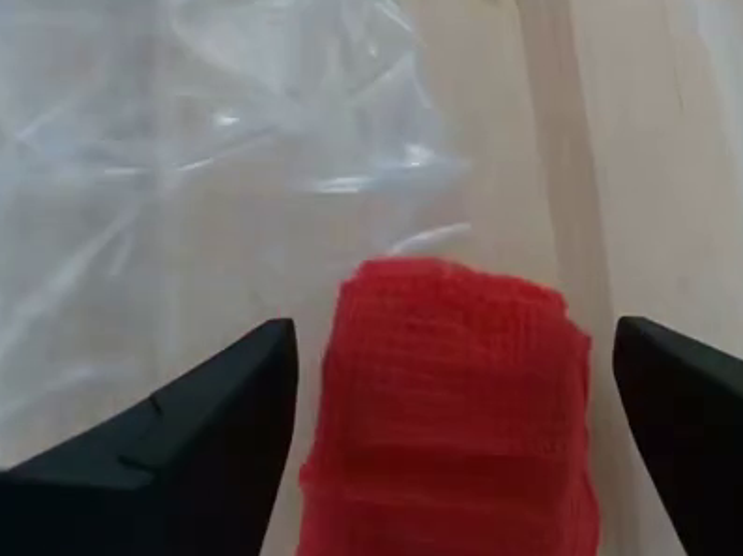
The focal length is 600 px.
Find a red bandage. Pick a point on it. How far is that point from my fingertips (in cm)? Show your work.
Where the fingertips would meet: pixel (460, 351), depth ≈ 10.9 cm
Red bandage: pixel (448, 485), depth ≈ 10.0 cm
Ahead = object depth − fingertip depth = 10.0 − 10.9 = -0.9 cm
Right of the fingertips ≈ -0.3 cm
Down from the fingertips ≈ 2.1 cm
Distance = √(ahead² + right² + down²) = √((-0.9)² + (-0.3)² + 2.1²) = 2.3 cm
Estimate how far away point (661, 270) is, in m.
0.132
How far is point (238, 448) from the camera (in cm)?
7.7
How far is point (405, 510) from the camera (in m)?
0.100
